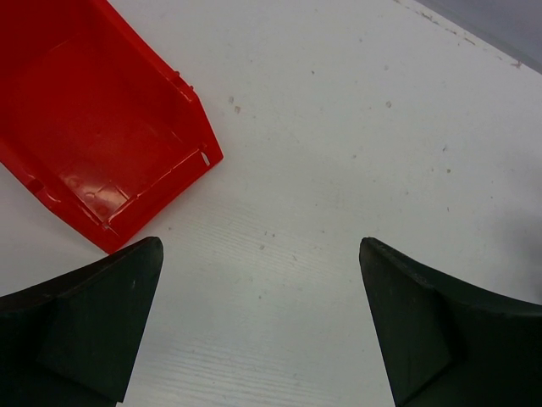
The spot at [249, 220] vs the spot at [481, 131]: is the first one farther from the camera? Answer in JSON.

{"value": false}

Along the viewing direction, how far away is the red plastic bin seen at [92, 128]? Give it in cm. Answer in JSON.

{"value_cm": 28.4}

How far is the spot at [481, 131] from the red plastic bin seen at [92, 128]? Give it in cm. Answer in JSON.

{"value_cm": 45.3}

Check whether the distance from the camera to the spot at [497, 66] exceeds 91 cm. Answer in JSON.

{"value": false}

